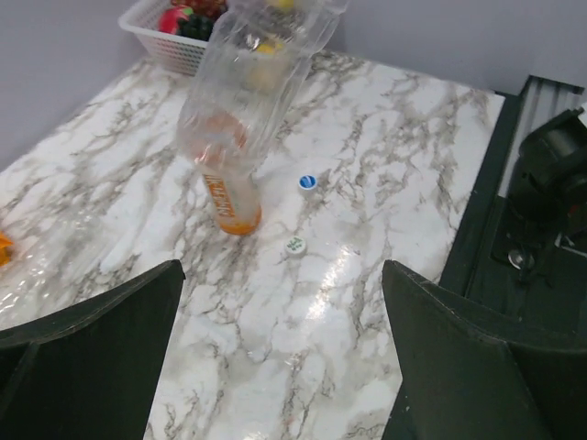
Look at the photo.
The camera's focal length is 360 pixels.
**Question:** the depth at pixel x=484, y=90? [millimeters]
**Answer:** about 658 mm

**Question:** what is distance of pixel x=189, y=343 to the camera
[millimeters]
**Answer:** about 429 mm

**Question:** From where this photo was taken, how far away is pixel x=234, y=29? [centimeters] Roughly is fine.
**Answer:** about 32 cm

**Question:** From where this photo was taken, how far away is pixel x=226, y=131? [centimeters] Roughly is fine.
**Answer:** about 36 cm

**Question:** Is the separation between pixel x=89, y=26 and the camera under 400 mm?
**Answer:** no

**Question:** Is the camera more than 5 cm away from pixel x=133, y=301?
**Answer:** yes

